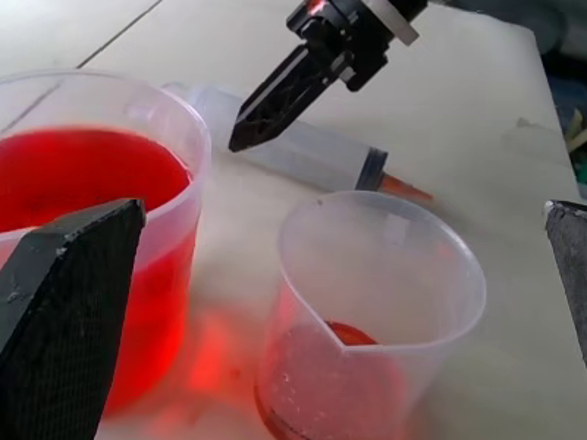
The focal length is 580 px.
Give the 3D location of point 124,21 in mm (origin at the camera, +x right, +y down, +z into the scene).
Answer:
(-147, -172, 486)

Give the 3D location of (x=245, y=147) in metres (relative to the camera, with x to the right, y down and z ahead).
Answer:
(-0.029, -0.044, 0.345)

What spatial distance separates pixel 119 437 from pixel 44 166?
4.39 inches

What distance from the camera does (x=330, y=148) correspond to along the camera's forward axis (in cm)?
35.4

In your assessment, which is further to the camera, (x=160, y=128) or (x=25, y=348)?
(x=160, y=128)

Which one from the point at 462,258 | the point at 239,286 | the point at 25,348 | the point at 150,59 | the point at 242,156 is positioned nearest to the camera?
the point at 25,348

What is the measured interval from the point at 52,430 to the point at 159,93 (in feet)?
0.577

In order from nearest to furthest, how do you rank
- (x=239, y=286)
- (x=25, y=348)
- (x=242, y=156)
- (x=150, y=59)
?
(x=25, y=348)
(x=239, y=286)
(x=242, y=156)
(x=150, y=59)

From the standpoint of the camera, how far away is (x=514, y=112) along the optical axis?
505 millimetres

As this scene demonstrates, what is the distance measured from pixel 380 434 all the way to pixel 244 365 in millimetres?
68

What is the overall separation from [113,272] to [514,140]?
1.434 ft

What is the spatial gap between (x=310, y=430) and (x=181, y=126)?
126 mm

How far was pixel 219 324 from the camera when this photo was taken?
0.913ft

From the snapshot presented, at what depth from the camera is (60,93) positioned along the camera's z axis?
22.2 centimetres

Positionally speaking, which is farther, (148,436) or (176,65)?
(176,65)

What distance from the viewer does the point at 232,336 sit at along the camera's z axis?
0.275 metres

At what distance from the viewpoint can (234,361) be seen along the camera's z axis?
0.266 metres

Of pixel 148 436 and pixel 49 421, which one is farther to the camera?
pixel 148 436

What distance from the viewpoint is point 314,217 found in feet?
0.737

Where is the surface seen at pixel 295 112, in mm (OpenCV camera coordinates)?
(1, -62, 331)

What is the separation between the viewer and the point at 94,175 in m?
0.238

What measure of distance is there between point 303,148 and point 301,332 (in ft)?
0.581

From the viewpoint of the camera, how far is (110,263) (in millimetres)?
87
